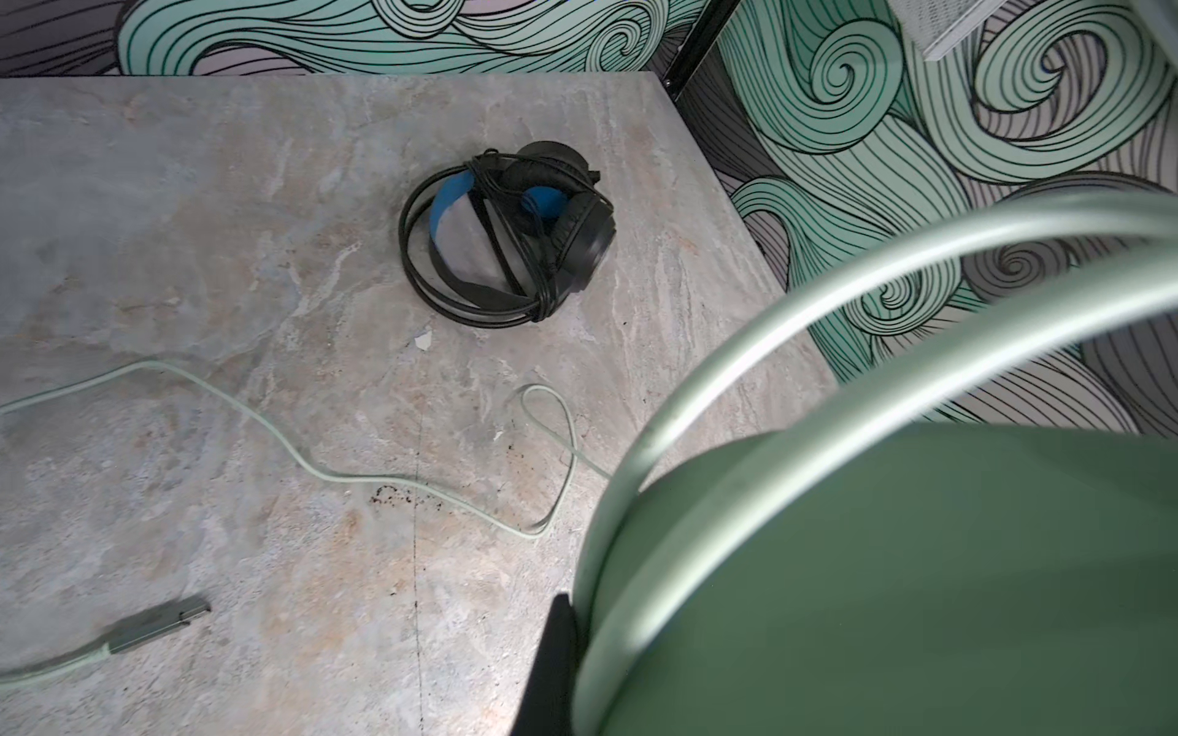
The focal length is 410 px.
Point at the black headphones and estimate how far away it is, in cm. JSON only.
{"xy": [550, 205], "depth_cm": 45.4}
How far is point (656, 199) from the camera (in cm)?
62.1
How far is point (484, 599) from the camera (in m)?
0.356
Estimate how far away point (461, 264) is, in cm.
45.1
